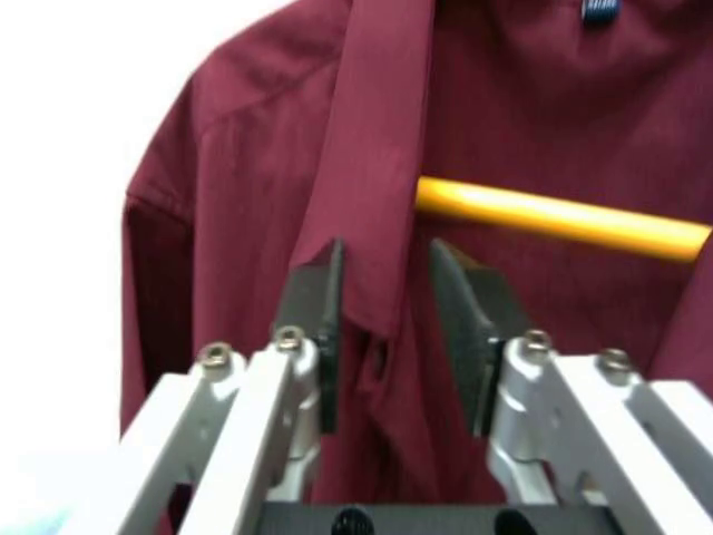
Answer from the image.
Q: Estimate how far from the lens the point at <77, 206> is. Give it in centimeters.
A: 48.0 cm.
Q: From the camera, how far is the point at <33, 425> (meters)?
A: 0.477 m.
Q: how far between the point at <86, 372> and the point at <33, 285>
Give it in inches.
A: 4.3 in.
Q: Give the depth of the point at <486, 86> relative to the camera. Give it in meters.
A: 0.190 m.
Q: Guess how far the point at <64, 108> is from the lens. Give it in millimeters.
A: 461 mm.
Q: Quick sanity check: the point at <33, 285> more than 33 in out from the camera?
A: No.
